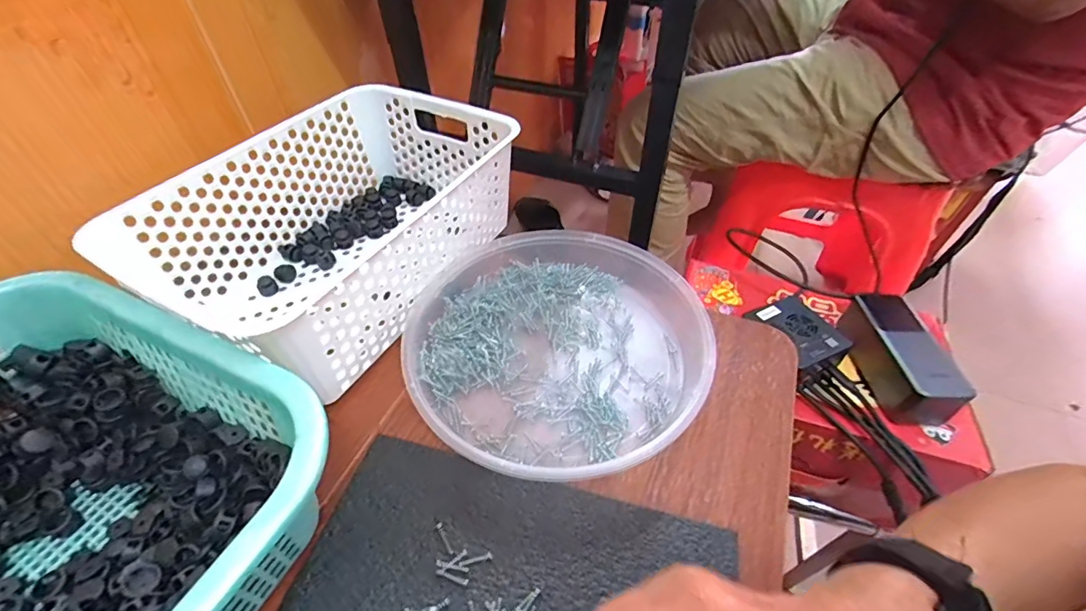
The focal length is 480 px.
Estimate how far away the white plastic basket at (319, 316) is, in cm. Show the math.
Edges: (72, 246), (518, 125)
Real size ≈ 42.1 cm
Apparent size = √((518 − 72)² + (246 − 125)²) = 462 px
Distance from the camera = focal length × real size ÷ apparent size = 480 × 42.1 ÷ 462 = 43.7 cm
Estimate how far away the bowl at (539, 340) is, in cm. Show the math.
Edges: (400, 356), (717, 356)
Real size ≈ 25.6 cm
Apparent size = 717 − 400 = 317 px
Distance from the camera = focal length × real size ÷ apparent size = 480 × 25.6 ÷ 317 = 38.8 cm
